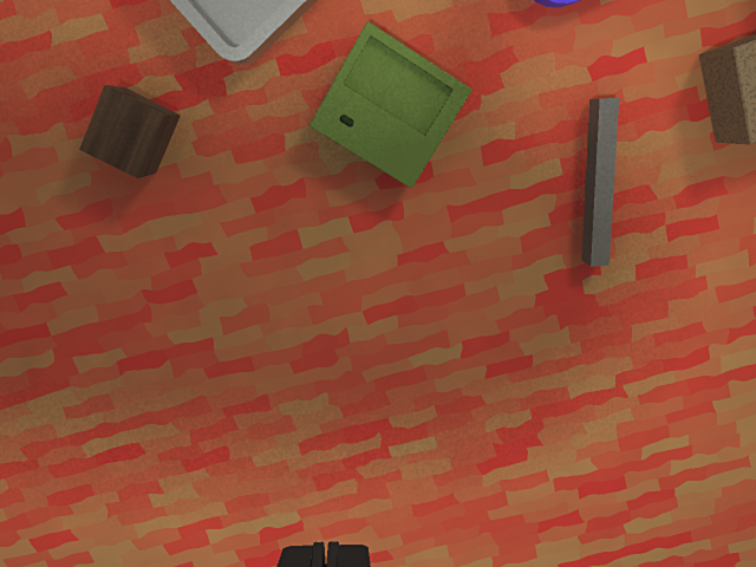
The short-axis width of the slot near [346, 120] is 0.5 cm.
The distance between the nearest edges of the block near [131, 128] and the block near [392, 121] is 8.0 cm.
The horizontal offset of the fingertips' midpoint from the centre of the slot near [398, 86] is 9.8 cm.
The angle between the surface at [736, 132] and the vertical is 0 degrees.
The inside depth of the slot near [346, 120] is 0.8 cm.
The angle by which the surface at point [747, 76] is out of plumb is 89 degrees.
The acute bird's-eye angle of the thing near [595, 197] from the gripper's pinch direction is 89 degrees.
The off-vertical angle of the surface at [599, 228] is 88 degrees.
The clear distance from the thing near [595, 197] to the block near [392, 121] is 7.7 cm.
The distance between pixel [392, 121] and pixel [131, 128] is 14.7 cm.
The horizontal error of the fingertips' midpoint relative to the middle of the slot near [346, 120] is 7.6 cm.
